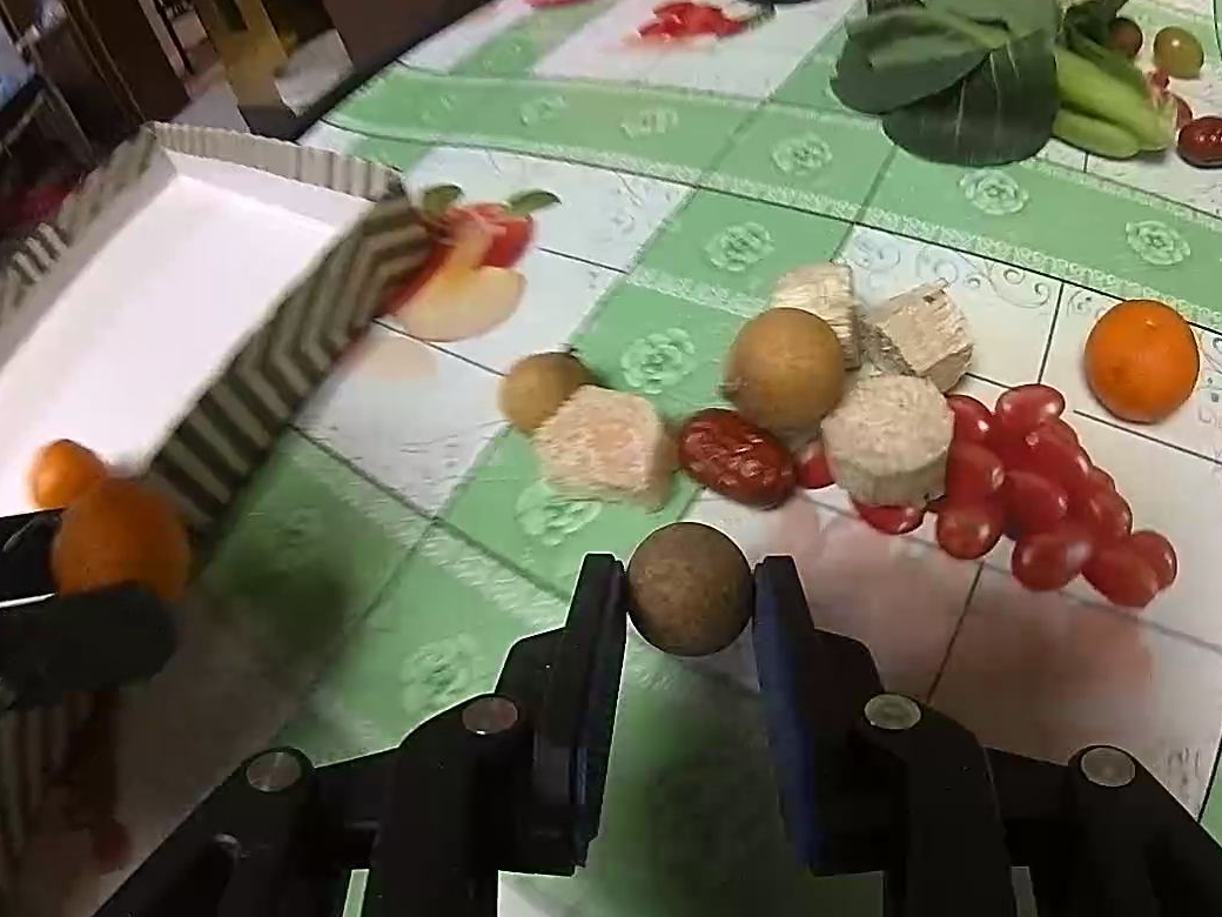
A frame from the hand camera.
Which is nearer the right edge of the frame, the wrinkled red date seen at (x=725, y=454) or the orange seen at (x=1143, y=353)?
the orange
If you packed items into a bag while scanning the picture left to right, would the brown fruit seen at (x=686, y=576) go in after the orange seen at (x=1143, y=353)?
no
